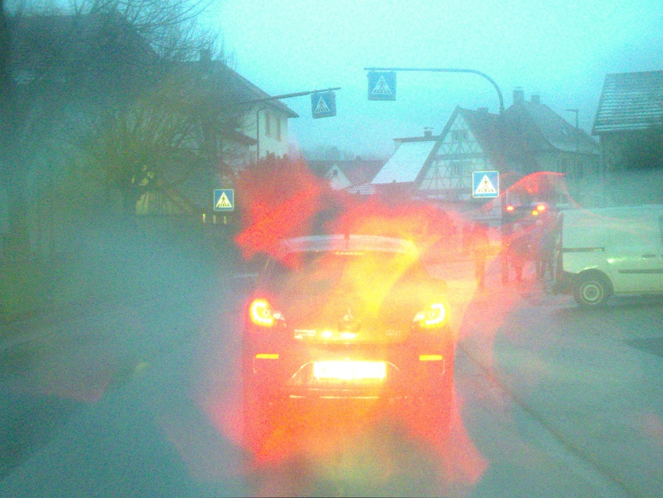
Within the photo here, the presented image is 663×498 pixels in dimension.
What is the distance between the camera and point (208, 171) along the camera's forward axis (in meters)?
50.5

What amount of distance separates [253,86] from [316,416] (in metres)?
40.9

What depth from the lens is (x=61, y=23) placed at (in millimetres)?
23362

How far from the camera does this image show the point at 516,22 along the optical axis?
40387mm

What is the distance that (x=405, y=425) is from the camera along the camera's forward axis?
10018 mm

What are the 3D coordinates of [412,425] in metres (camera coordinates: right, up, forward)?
(0.57, -1.23, 10.01)

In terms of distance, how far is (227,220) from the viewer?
1989 inches

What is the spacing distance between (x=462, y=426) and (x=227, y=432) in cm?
167

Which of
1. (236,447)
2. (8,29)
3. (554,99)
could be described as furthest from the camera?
(554,99)

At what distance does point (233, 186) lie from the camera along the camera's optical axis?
5047 cm

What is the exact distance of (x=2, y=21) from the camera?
2622 cm

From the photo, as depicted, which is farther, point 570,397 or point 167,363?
point 570,397

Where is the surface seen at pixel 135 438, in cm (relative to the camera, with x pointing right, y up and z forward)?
(-142, -136, 1028)

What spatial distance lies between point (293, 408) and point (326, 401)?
0.79 feet

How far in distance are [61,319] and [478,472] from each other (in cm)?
1473

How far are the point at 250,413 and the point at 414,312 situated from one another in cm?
138

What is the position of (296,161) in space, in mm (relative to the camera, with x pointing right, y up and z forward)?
(-1470, 3681, 60223)

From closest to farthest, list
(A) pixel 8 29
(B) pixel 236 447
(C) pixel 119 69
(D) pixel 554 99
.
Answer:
(B) pixel 236 447, (A) pixel 8 29, (C) pixel 119 69, (D) pixel 554 99

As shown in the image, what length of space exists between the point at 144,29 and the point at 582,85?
56.9 feet

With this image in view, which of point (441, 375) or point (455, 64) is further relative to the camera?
point (455, 64)

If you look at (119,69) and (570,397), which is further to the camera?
(119,69)

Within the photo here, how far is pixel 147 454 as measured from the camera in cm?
956

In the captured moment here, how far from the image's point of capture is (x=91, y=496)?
321 inches
